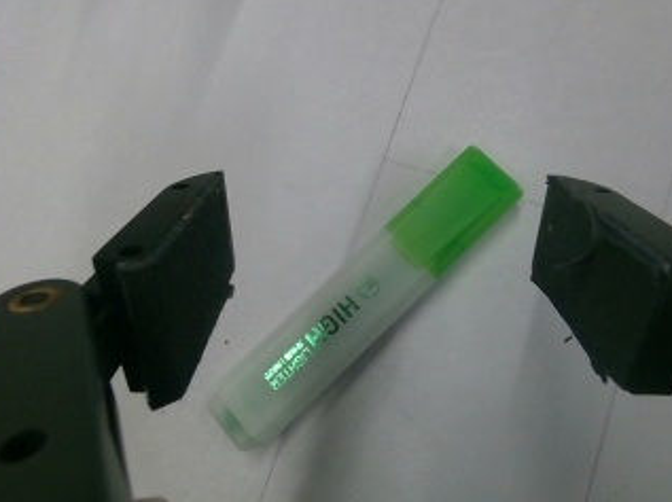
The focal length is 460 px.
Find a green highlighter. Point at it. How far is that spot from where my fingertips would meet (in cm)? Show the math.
Where the fingertips would meet: at (374, 228), depth ~ 10.8 cm
Green highlighter: at (302, 356), depth ~ 14.4 cm
Forward = object depth - fingertip depth = 14.4 - 10.8 = 3.6 cm
Right of the fingertips ~ -2.1 cm
Down from the fingertips ~ 3.9 cm
Distance = sqrt(forward**2 + right**2 + down**2) = sqrt(3.6**2 + (-2.1)**2 + 3.9**2) = 5.7 cm
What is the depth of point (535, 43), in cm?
16.7
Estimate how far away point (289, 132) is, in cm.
17.4
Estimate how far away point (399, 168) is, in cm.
16.5
